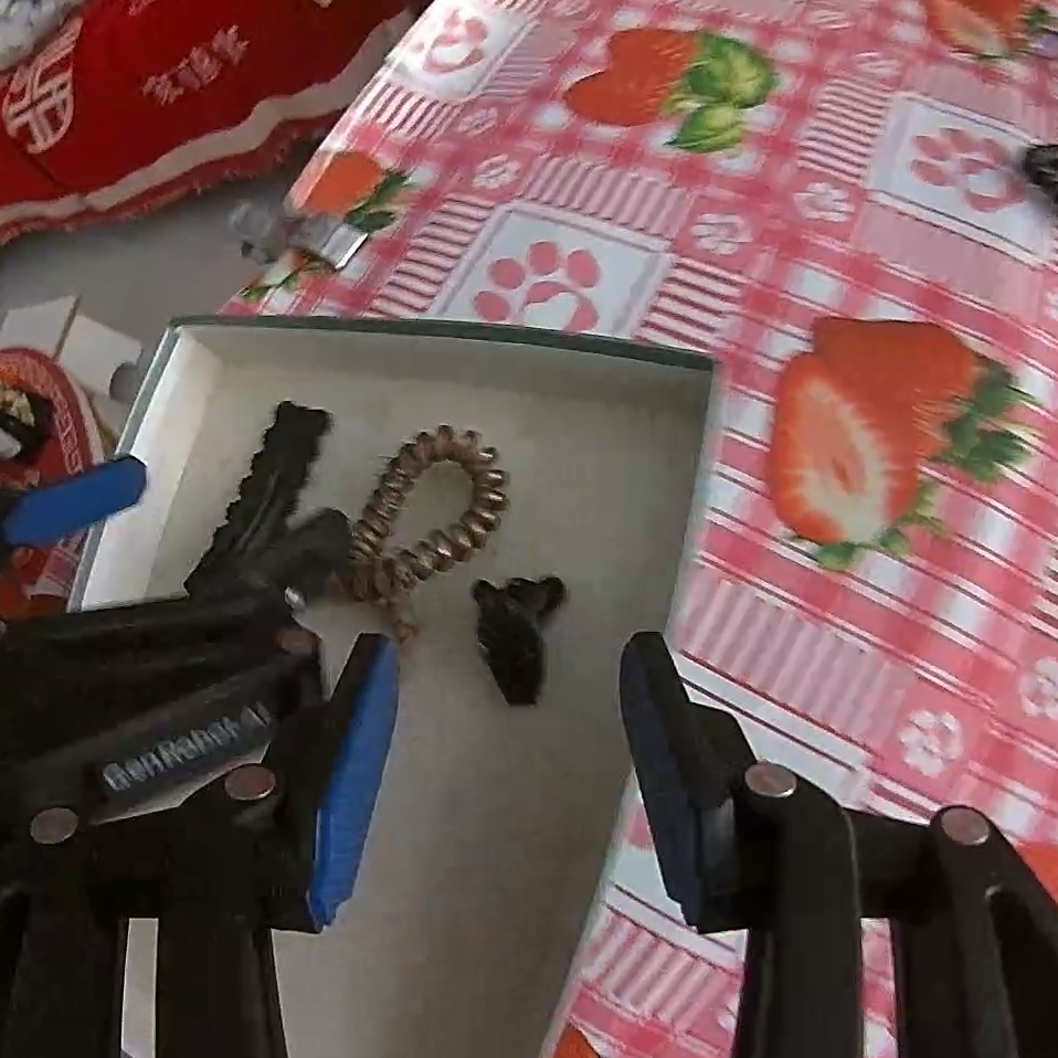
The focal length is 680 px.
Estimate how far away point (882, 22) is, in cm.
22.4
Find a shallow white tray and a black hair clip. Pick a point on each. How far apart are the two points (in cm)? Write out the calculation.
Shallow white tray: at (415, 1013), depth ≈ 16.3 cm
Black hair clip: at (514, 609), depth ≈ 17.9 cm
Difference in the image plane ≈ 13.5 cm
Depth difference = 17.9 − 16.3 = 1.6 cm
Distance = √(difference in the image plane² + depth difference²) = √(13.5² + 1.6²) = 13.6 cm
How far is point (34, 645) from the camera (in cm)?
11.6
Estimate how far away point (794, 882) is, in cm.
5.8
